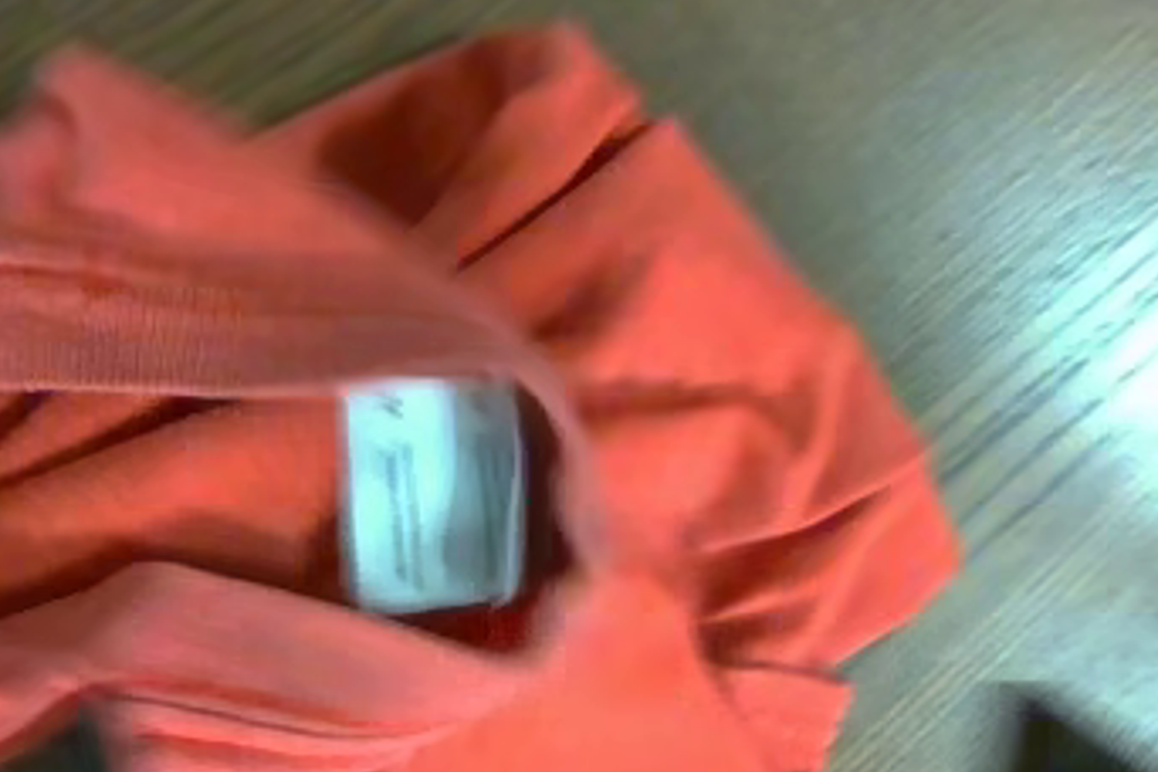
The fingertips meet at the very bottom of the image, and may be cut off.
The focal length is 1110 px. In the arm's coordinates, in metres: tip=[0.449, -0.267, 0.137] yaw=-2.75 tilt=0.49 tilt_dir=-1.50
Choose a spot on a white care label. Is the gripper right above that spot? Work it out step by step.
White care label: at (435, 512)
Spot straight below the gripper: (483, 588)
Offset right in the image ≈ -0.007 m
Offset up in the image ≈ 0.012 m
Image right, in the arm's axes = (cos(yaw), sin(yaw)) = (cos(-2.75), sin(-2.75)) = (-0.924, -0.382)
Image up, in the arm's axes = (-sin(yaw), cos(yaw)) = (0.382, -0.924)
Move = offset right × image right + offset up × image up = -0.007 × (-0.924, -0.382) + 0.012 × (0.382, -0.924) = (0.011, -0.008) m
Target = tip + move = (0.449, -0.267) + (0.011, -0.008) = (0.460, -0.275) m
Length of the move = √(0.011² + (-0.008)²) = 0.014 m
Lined up (within 0.02 m)? 0.014 < 0.02, so yes
